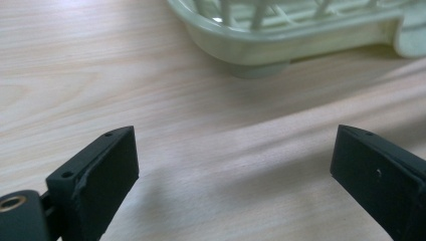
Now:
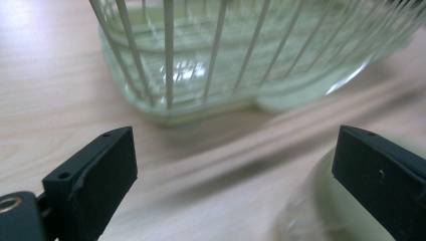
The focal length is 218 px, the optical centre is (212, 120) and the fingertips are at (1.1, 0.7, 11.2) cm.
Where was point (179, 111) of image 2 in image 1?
[273, 35]
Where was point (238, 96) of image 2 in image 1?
[379, 14]
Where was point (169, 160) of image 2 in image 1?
[234, 122]
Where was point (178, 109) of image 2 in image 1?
[271, 31]
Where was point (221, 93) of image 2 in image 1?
[354, 6]
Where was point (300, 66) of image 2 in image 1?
out of view
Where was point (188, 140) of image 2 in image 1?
[264, 92]
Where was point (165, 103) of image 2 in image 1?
[248, 22]
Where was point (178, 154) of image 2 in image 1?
[247, 114]
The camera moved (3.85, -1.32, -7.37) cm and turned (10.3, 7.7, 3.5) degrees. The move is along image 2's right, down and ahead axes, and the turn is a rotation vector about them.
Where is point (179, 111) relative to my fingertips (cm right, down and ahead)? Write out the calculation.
Match in image 1: (273, 35)
Lens distortion: small
Corrected for the turn = (273, 35) rotated by (-10.3, -7.7, -3.5) degrees = (236, 77)
Shift in x = 236 - 179 = 57 px
Pixels from centre = 236 - 212 = 24 px
Depth = (focal length × move right - pixels from centre × move ahead) / shift = (218 × 3.85 - 24 × (-7.37)) / 57 = (839.3 - (-176.88)) / 57 = 1016.18 / 57 = 17.8 cm
Right of the camera = (x - centre x) × depth / focal length = (179 - 212) × 17.8 / 218 = -2.7 cm
Down from the camera = (y - centre y) × depth / focal length = (111 - 120) × 17.8 / 218 = -0.7 cm
From the fingertips = (right, down, depth) - fingertips = (-2.7, -0.7, 17.8) - (1.1, 0.7, 11.2) = (-3.8, -1.4, 6.6) cm
Would closing now pinch that exact spot? no
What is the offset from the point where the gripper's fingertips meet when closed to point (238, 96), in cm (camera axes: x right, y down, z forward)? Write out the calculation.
Match in image 1: (379, 14)
Lens distortion: small
Corrected for the turn = (379, 14) rotated by (-10.3, -7.7, -3.5) degrees = (323, 58)
Shift in x = 323 - 238 = 85 px
Pixels from centre = 323 - 212 = 111 px
Depth = (focal length × move right - pixels from centre × move ahead) / shift = (218 × 3.85 - 111 × (-7.37)) / 85 = (839.3 - (-818.07)) / 85 = 1657.37 / 85 = 19.5 cm
Right of the camera = (x - centre x) × depth / focal length = (238 - 212) × 19.5 / 218 = 2.3 cm
Down from the camera = (y - centre y) × depth / focal length = (96 - 120) × 19.5 / 218 = -2.1 cm
From the fingertips = (right, down, depth) - fingertips = (2.3, -2.1, 19.5) - (1.1, 0.7, 11.2) = (1.2, -2.8, 8.3) cm
Would closing now pinch that exact spot? no
